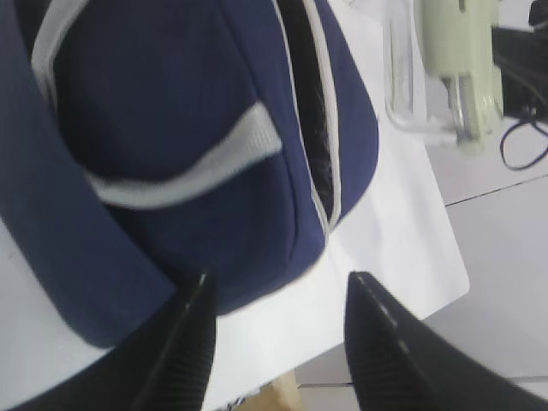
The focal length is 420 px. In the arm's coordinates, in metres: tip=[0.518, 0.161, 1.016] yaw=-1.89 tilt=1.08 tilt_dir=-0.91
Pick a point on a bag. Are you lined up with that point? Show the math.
Bag: at (172, 154)
Spot straight below the gripper: (7, 350)
Error right in the picture ≈ -0.007 m (as if seen from straight overhead; perspective puts the point's pixel right of the landing spot)
Error up in the picture ≈ 0.069 m
Picture right, in the arm's axes = (cos(yaw), sin(yaw)) = (cos(-1.89), sin(-1.89)) = (-0.314, -0.949)
Picture up, in the arm's axes = (-sin(yaw), cos(yaw)) = (0.949, -0.314)
Move = error right × picture right + error up × picture up = -0.007 × (-0.314, -0.949) + 0.069 × (0.949, -0.314) = (0.068, -0.015) m
Target = tip + move = (0.518, 0.161) + (0.068, -0.015) = (0.586, 0.146) m
Length of the move = √(0.068² + (-0.015)²) = 0.070 m
Lined up (within 0.02 m)? 0.070 ≥ 0.02, so no
